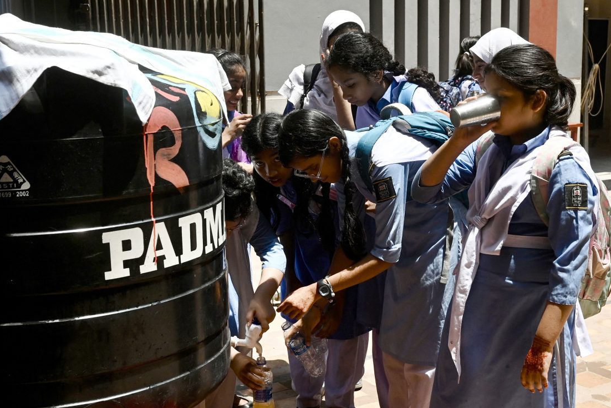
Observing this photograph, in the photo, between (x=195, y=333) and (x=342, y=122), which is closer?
(x=195, y=333)

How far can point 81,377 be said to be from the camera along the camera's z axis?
157 cm

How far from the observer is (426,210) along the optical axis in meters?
2.80

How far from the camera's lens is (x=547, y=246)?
2.24 meters

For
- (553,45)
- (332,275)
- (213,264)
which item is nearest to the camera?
(213,264)

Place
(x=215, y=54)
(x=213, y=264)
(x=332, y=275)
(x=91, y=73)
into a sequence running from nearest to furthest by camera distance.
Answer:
(x=91, y=73) → (x=213, y=264) → (x=332, y=275) → (x=215, y=54)

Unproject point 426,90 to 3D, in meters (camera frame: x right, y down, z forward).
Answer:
(0.54, -0.51, 3.32)

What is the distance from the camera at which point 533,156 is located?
222 cm

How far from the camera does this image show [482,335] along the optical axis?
2376 millimetres

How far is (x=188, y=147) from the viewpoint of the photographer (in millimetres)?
1711

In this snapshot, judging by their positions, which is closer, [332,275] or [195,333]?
[195,333]

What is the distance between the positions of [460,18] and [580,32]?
2025 millimetres

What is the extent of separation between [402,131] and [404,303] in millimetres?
662

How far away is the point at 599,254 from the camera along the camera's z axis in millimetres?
2248

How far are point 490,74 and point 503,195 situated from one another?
0.37 metres

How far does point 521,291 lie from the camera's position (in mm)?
2282

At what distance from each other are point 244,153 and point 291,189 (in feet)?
1.91

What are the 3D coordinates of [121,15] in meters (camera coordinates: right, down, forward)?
(-1.58, -1.61, 6.32)

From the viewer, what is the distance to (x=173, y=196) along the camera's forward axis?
1678 mm

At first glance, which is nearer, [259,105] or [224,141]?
[224,141]

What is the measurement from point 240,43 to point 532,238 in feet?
14.8

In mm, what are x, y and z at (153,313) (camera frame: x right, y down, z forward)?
(-340, 246, 1654)

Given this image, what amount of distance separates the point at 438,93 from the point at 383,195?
4.02 ft
